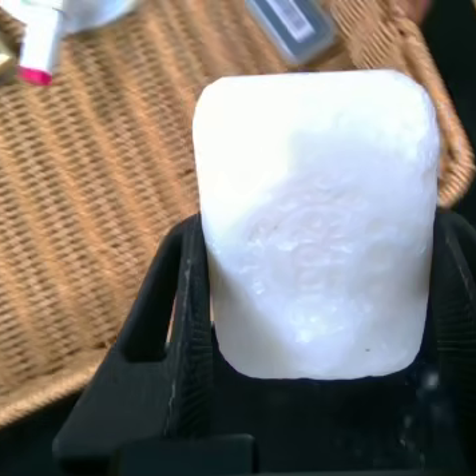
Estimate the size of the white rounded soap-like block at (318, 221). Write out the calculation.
Actual size: about 7.8 cm
Opposite edges: (313, 74), (325, 379)
Apparent size = sqrt((325 - 313)^2 + (379 - 74)^2) = 305 px
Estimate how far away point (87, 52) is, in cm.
26.8
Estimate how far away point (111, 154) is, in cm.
26.7
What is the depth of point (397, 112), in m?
0.099
